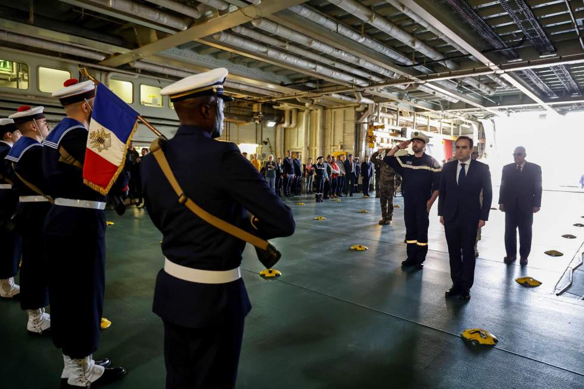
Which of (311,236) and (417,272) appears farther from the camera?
(311,236)

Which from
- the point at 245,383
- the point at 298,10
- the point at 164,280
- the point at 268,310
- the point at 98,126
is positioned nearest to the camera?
the point at 164,280

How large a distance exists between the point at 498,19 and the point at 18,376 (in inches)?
407

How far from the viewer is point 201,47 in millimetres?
11000

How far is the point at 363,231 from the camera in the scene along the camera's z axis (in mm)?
8398

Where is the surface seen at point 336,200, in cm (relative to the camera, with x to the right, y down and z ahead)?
(187, 25, 1514)

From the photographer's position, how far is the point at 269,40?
8828 millimetres

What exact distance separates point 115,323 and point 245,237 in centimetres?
273

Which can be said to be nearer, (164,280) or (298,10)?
(164,280)

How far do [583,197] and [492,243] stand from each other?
1575 cm

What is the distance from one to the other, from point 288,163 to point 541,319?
1234 centimetres

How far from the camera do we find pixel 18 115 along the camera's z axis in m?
3.20

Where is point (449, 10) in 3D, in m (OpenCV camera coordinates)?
(3.43, -4.01, 7.83)

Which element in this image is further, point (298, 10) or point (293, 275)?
point (298, 10)

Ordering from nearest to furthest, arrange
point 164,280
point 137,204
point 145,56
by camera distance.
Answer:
point 164,280, point 145,56, point 137,204

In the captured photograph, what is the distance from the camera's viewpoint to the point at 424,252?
5520 mm

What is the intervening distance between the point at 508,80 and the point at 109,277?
13.4 meters

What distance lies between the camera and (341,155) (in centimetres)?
1859

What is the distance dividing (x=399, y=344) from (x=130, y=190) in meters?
10.2

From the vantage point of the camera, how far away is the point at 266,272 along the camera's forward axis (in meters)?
5.13

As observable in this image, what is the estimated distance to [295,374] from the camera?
8.97 ft

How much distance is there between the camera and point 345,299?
14.0 ft

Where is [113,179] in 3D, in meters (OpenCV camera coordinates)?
(-1.14, -0.09, 2.29)
